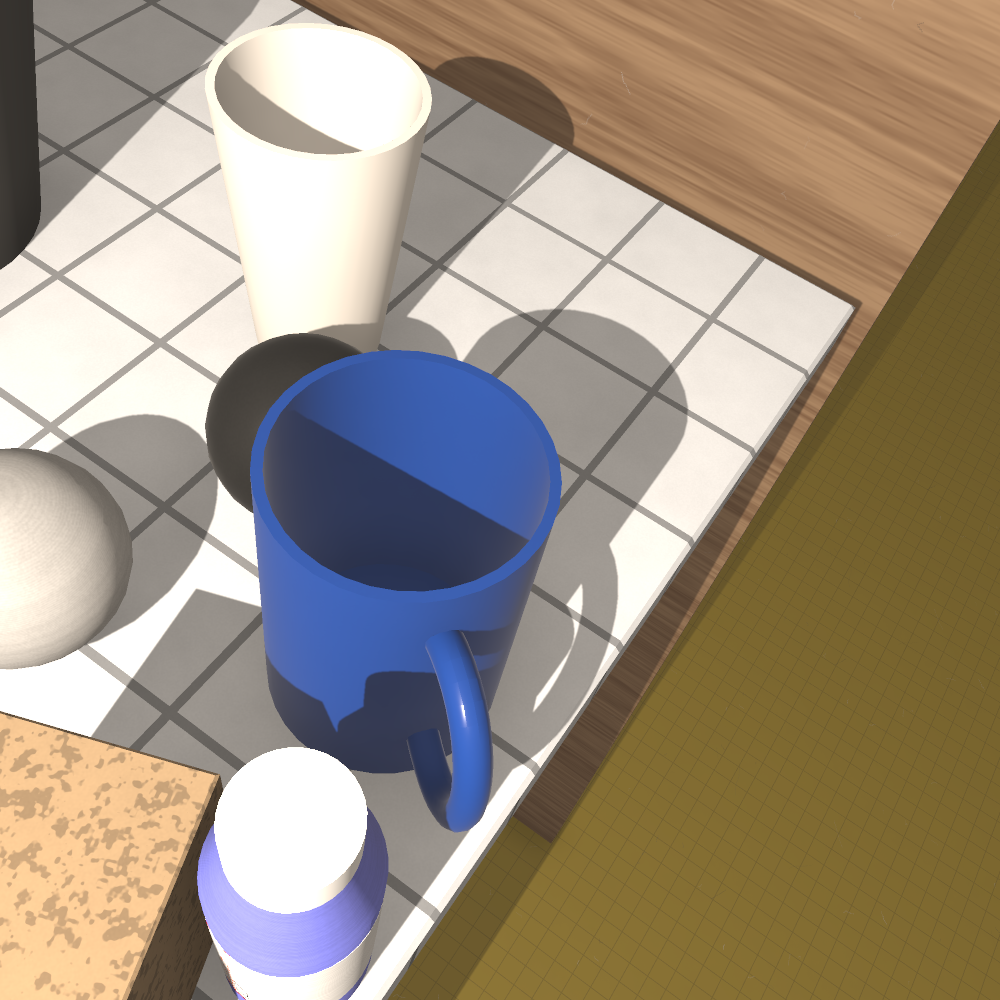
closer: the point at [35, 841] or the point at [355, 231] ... the point at [35, 841]
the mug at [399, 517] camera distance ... 0.347 metres
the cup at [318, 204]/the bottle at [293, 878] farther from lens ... the cup
